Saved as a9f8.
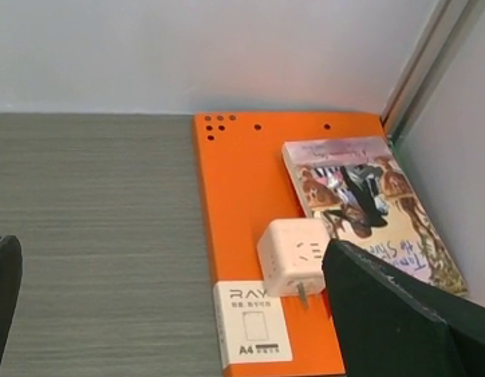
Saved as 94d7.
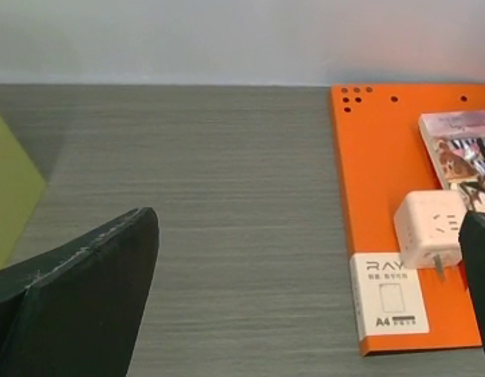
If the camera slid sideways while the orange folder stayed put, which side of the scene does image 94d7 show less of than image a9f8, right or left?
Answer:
right
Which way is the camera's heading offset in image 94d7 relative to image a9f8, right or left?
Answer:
left
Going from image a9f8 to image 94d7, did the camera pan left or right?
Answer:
left
